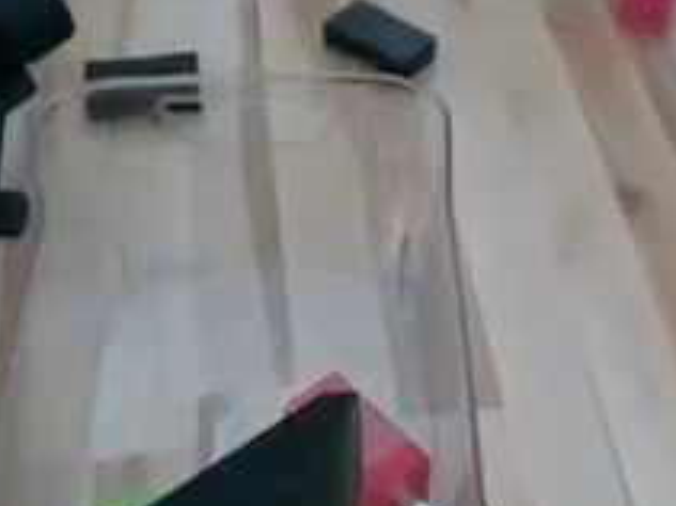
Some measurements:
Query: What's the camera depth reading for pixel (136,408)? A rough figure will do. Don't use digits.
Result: forty-seven centimetres
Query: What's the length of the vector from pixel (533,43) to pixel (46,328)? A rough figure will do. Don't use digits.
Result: thirty-three centimetres
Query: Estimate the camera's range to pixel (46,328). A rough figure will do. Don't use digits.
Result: fifty-one centimetres
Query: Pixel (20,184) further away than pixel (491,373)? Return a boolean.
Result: true
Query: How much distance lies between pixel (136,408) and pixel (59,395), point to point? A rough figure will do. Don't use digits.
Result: four centimetres
